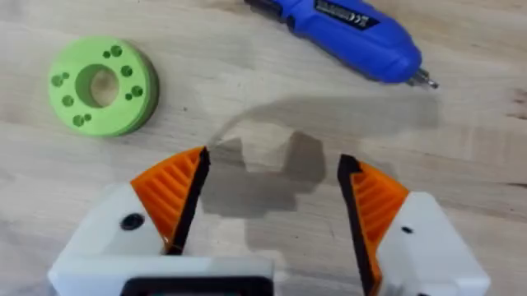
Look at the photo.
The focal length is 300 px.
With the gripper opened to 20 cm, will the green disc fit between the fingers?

yes

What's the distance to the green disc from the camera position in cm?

~25.4 cm

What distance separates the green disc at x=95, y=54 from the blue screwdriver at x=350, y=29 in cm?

~21.0 cm

